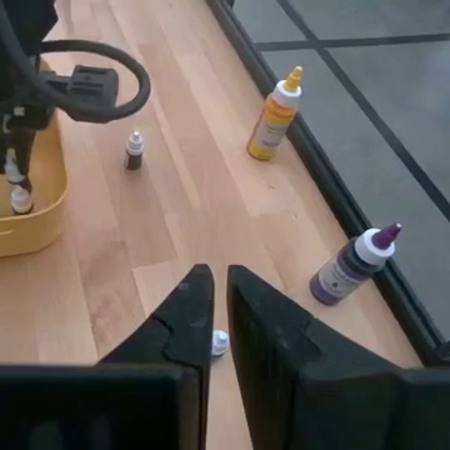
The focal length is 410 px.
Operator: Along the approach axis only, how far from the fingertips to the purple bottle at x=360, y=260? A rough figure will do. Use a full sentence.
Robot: Along the tool axis, the purple bottle at x=360, y=260 sits beyond the tool tip by 208 mm.
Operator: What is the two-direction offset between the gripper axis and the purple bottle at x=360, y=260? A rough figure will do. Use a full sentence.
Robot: Aligning the claw with the purple bottle at x=360, y=260 in gripper coordinates takes 141 mm right and 90 mm down.
